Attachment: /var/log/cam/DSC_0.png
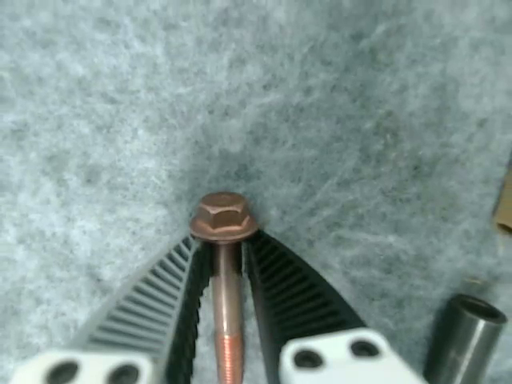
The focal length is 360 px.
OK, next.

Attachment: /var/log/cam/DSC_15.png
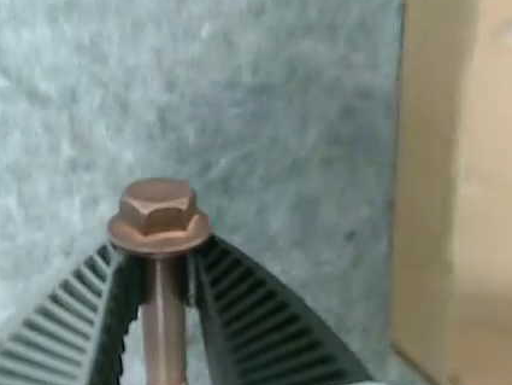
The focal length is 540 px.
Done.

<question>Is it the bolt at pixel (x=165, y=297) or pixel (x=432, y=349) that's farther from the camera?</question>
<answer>pixel (x=432, y=349)</answer>
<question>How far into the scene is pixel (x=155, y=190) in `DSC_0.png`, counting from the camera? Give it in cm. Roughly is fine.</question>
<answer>12 cm</answer>
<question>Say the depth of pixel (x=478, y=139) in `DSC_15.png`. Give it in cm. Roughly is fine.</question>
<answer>17 cm</answer>
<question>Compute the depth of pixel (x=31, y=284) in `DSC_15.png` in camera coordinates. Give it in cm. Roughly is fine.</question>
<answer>16 cm</answer>
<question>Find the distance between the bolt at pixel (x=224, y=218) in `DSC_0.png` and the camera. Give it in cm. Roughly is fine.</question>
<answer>11 cm</answer>
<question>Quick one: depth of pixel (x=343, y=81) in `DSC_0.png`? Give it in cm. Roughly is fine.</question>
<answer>12 cm</answer>
